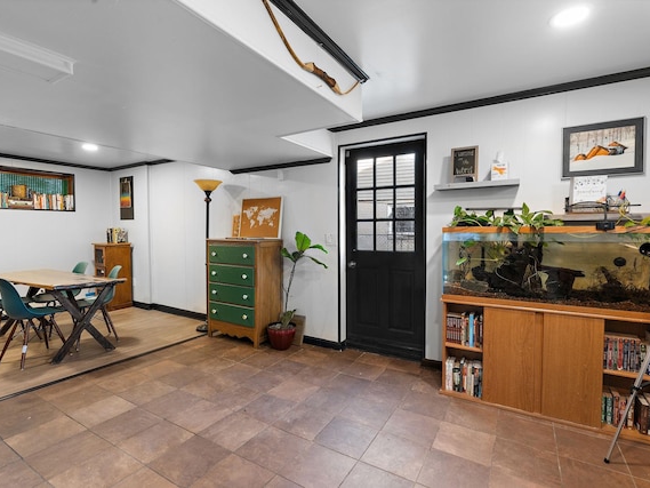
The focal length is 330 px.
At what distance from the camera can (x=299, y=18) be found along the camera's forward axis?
1734mm

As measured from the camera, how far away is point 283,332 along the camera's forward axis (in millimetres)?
3602

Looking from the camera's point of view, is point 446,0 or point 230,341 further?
point 230,341

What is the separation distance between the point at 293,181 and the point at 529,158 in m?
2.44

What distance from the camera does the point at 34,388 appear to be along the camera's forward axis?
2.74m

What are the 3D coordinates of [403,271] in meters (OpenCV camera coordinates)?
(0.82, 0.28, 3.37)

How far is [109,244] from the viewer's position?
17.7ft

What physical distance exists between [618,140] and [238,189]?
3967 mm

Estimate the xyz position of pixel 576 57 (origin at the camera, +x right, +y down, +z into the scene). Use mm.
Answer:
(1663, -1231, 2115)

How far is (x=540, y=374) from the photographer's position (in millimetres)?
2288

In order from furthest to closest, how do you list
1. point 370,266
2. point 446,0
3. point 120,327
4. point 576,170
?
point 120,327, point 370,266, point 576,170, point 446,0

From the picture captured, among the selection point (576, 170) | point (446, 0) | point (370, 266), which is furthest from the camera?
point (370, 266)

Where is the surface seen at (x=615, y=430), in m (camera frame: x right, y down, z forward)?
(1.90, 1.22, 2.08)

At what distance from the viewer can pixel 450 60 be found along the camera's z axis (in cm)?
218

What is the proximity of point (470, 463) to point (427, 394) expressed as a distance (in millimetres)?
784

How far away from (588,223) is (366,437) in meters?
2.16

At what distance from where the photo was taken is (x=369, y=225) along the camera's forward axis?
11.7 ft

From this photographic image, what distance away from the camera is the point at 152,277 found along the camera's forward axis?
5.46 metres

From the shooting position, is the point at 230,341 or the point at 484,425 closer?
the point at 484,425

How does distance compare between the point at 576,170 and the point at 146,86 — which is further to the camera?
the point at 576,170

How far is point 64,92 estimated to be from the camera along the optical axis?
6.54 feet

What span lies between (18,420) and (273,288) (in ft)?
7.57

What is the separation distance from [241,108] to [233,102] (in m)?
0.10
